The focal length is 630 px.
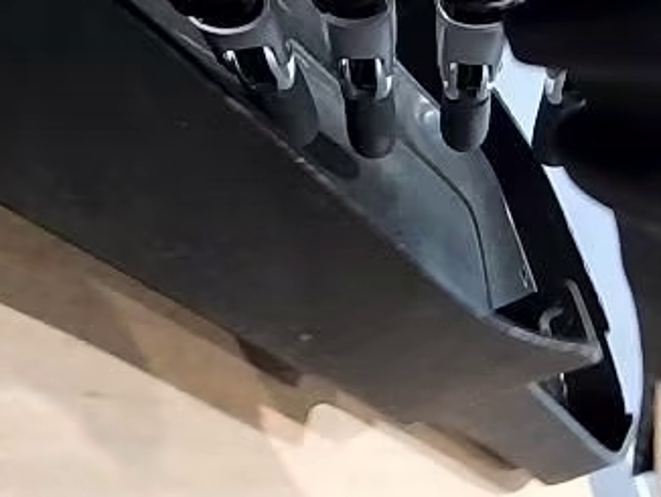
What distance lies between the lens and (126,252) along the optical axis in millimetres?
137

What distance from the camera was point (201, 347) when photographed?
0.175 meters

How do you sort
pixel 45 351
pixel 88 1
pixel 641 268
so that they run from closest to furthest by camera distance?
pixel 641 268 < pixel 88 1 < pixel 45 351

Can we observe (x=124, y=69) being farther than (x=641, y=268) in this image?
Yes

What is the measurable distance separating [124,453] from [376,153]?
0.340ft

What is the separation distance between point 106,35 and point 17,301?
63 millimetres

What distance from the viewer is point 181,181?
0.410ft

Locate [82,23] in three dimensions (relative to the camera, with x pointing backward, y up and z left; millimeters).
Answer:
(-104, 33, 36)

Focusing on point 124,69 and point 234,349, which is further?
point 234,349

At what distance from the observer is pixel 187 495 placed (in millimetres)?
153

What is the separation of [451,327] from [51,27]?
0.103 metres

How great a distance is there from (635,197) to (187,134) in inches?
3.18

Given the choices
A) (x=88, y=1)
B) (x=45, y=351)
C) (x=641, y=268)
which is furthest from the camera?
(x=45, y=351)

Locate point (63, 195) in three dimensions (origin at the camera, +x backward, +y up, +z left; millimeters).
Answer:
(-126, 9, 48)

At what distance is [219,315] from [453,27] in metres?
0.089

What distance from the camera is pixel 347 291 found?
149 mm

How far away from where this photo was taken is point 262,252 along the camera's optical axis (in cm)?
13.9

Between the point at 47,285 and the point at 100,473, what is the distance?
42 millimetres

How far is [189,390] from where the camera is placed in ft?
0.547

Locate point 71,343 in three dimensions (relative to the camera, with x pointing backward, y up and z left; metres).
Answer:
(-0.146, -0.021, 0.055)

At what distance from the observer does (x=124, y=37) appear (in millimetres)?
105

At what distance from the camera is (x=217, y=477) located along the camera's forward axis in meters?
0.162
